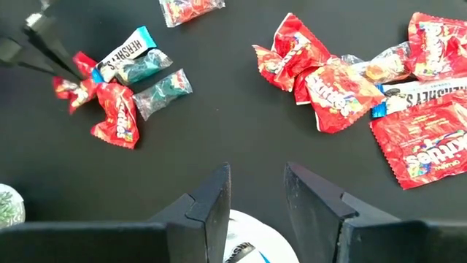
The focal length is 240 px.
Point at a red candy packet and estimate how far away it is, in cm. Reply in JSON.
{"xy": [420, 134], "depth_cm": 22.3}
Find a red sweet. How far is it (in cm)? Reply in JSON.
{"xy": [436, 62], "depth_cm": 22.3}
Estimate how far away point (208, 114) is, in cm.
28.4
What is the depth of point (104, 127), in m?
0.297
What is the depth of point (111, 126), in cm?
29.4
